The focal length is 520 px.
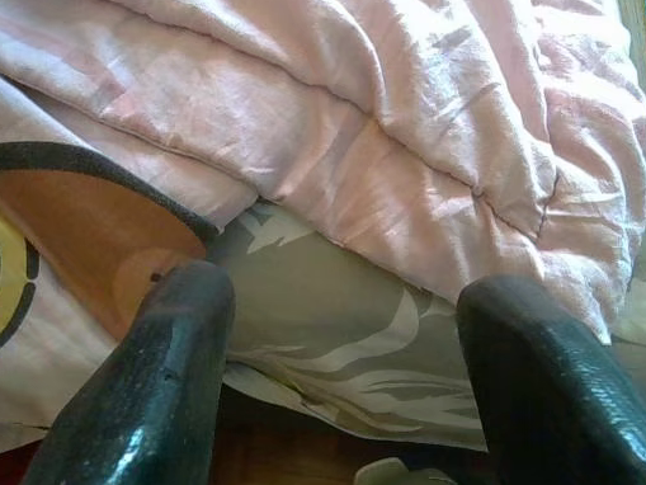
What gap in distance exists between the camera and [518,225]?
0.727ft

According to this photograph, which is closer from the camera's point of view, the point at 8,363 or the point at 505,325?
the point at 505,325

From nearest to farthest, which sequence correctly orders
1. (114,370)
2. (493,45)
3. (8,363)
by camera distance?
(114,370) < (8,363) < (493,45)

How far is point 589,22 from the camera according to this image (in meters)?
0.262

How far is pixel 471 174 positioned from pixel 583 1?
0.129 m

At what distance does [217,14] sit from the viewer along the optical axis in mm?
215

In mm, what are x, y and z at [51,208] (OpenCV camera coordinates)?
(-109, -13, 200)

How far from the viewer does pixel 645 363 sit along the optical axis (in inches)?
10.20

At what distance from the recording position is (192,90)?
0.213 m

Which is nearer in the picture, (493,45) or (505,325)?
(505,325)

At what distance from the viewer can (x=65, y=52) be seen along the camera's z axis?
204 millimetres

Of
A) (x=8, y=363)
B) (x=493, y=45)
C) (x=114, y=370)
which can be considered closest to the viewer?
(x=114, y=370)

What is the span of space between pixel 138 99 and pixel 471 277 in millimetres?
160

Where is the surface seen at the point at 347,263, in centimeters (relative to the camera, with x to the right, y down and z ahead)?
(1.1, 1.0, 24.2)

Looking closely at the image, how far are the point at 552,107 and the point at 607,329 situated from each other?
10.2 cm

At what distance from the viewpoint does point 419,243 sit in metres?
0.227

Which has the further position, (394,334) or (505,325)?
(394,334)

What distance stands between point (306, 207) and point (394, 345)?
0.300 feet

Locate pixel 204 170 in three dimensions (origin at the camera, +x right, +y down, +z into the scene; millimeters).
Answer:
(-50, -30, 213)

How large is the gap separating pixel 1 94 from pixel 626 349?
0.995 feet

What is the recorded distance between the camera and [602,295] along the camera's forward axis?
0.723ft

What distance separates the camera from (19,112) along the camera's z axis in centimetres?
19.5
